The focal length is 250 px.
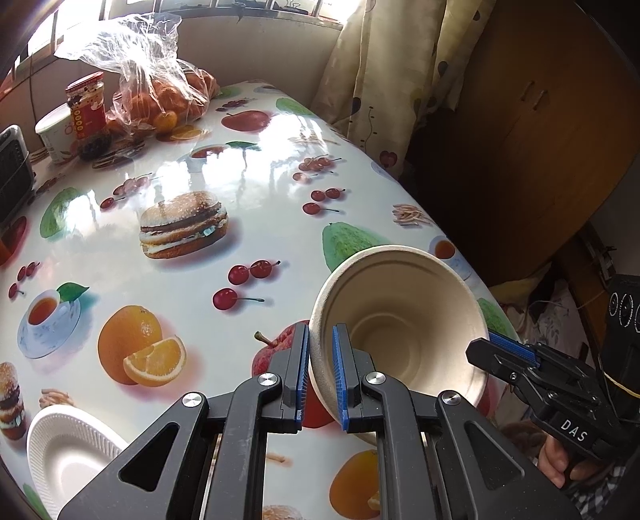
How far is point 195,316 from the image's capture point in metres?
0.175

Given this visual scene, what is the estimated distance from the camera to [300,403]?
0.236 ft

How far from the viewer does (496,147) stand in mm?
612

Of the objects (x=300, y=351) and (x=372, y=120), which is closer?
(x=300, y=351)

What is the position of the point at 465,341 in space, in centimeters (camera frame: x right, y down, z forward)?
(10.6, 5.2, 14.8)

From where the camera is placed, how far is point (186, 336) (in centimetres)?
16.4

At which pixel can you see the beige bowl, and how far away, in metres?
(404, 320), 0.177 metres

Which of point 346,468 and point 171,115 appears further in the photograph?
point 171,115

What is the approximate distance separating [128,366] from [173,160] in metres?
0.258

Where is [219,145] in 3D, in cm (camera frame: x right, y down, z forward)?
(-14.2, -17.8, 30.1)

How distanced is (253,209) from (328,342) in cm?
17.3

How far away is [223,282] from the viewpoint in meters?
0.197

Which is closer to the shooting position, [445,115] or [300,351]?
[300,351]

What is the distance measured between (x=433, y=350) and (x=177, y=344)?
0.636 feet

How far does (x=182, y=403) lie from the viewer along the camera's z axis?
0.202 feet

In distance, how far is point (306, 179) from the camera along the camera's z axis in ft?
0.978

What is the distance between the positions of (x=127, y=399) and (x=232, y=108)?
0.476 m

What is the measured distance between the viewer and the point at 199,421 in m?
0.056
